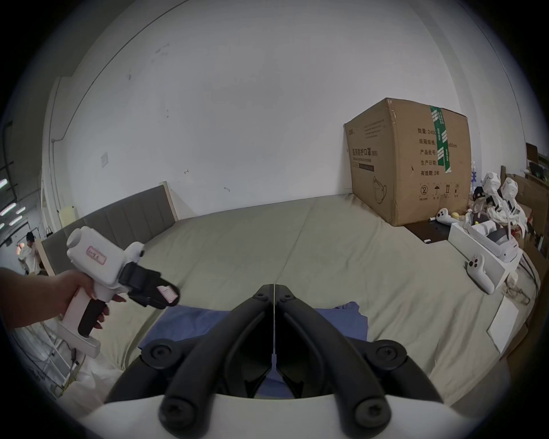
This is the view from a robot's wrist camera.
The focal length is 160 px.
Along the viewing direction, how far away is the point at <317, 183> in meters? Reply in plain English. Looks like 1.105 m.
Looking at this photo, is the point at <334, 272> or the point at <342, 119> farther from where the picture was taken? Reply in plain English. The point at <342, 119> is deeper.
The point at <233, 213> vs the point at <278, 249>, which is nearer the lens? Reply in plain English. The point at <278, 249> is closer.
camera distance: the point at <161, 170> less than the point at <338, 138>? No
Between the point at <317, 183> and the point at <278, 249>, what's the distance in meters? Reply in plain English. About 0.719 m, straight-line.
